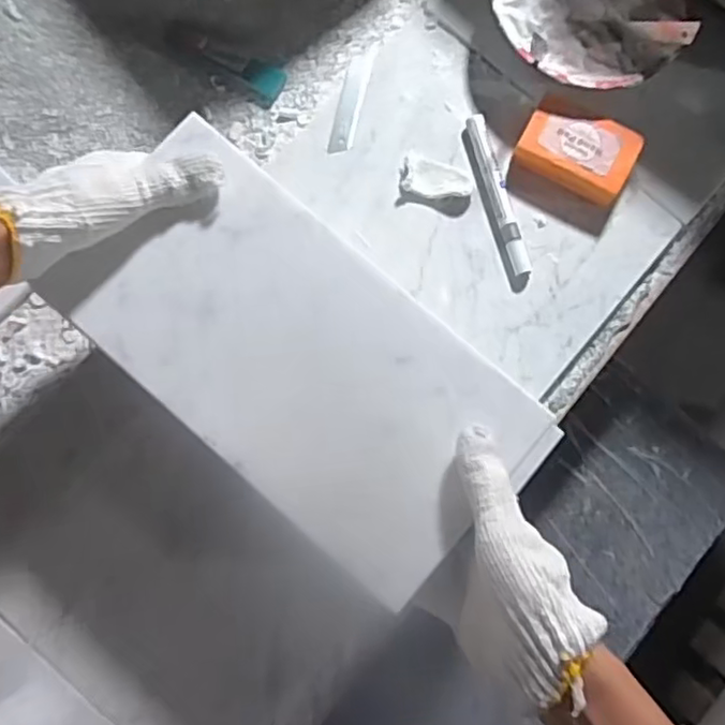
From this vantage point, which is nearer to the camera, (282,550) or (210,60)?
(282,550)

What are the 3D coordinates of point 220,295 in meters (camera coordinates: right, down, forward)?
(-0.088, -0.041, 0.410)

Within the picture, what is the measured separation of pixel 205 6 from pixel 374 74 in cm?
17.2

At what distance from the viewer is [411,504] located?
39.3 centimetres

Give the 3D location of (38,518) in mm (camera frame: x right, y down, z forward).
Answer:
(-260, 125, 532)

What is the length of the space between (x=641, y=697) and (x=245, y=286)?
0.31 m

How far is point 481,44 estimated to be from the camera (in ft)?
1.94

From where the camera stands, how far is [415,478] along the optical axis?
1.300 feet

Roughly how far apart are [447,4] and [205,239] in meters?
0.35

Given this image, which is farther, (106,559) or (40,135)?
(40,135)

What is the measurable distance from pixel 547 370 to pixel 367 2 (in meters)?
0.38

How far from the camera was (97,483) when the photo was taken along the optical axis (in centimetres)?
53.4

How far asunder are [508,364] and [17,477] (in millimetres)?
411

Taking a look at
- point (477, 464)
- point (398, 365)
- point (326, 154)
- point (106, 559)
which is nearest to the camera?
point (477, 464)

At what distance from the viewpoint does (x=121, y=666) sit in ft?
1.67

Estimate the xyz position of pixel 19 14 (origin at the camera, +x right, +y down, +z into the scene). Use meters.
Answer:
(-0.312, -0.317, 0.605)

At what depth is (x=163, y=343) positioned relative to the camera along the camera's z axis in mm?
405

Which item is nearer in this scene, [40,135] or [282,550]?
[282,550]

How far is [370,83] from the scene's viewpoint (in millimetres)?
591

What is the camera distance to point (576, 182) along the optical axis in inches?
21.93

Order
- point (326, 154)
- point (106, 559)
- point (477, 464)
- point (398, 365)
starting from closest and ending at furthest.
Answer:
point (477, 464) → point (398, 365) → point (106, 559) → point (326, 154)

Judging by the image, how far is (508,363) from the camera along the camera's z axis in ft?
1.80

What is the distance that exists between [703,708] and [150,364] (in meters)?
1.29
